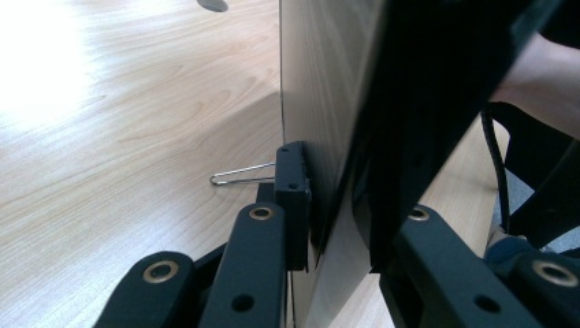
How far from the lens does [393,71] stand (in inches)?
1.52

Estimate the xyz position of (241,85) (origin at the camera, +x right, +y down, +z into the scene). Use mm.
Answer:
(-62, -100, 377)

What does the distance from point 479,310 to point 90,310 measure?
230 millimetres

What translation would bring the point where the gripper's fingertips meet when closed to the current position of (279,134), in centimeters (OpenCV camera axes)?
(-2.2, -3.7, 23.6)

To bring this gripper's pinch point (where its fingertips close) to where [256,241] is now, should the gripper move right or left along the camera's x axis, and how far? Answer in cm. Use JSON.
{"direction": "left", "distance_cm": 1.7}

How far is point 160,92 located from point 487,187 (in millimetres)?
450

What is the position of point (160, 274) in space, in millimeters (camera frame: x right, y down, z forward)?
(-27, 23, 61)

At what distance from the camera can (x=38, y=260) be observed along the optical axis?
20.1 centimetres

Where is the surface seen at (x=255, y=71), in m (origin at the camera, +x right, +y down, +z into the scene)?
(-0.048, -0.126, 0.404)

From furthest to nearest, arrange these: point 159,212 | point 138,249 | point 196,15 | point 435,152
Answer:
point 196,15, point 159,212, point 138,249, point 435,152

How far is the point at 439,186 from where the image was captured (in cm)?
38.7

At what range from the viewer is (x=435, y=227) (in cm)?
7.2

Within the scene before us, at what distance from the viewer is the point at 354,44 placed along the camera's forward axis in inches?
1.81

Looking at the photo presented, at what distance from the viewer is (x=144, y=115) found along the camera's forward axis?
11.87 inches

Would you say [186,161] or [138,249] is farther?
[186,161]

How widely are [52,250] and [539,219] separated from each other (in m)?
0.598

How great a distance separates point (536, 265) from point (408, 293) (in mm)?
26

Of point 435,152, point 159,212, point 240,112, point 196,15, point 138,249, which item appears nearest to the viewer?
point 435,152

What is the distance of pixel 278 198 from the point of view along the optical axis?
8.3cm

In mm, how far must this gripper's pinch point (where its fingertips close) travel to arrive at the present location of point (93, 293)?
189

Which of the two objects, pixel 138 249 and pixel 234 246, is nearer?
pixel 234 246

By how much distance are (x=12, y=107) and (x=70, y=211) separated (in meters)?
0.121

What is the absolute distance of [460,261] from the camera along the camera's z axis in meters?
0.060

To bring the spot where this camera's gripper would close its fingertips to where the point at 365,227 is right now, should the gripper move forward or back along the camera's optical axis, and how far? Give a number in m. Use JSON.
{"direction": "back", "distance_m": 0.048}

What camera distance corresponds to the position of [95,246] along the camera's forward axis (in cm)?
21.7

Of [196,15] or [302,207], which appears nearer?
[302,207]

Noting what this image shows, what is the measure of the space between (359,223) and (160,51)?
0.384 m
